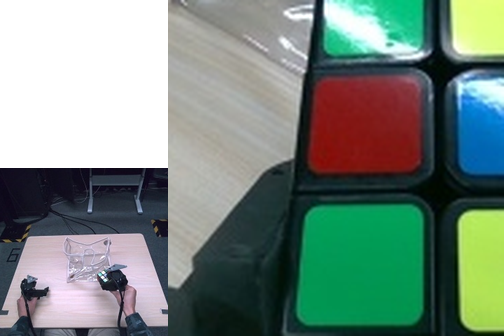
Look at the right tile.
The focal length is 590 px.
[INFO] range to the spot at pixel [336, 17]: 75 mm
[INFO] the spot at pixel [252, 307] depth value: 67 mm
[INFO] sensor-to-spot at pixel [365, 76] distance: 70 mm
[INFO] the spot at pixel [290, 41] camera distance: 262 mm
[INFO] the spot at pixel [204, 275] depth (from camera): 67 mm
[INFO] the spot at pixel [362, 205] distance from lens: 64 mm
